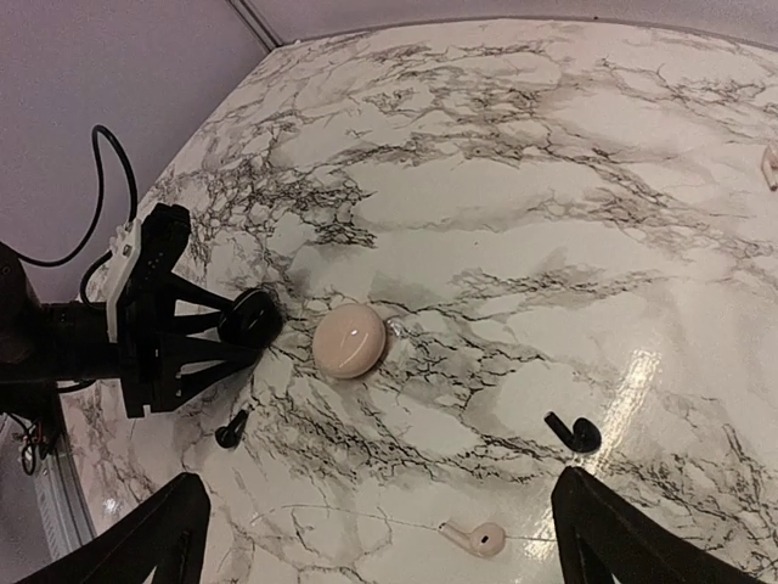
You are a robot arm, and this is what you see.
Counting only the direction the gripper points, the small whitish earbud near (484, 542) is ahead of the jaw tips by 42 millimetres.
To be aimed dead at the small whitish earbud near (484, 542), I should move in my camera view down.
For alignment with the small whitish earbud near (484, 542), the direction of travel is right.
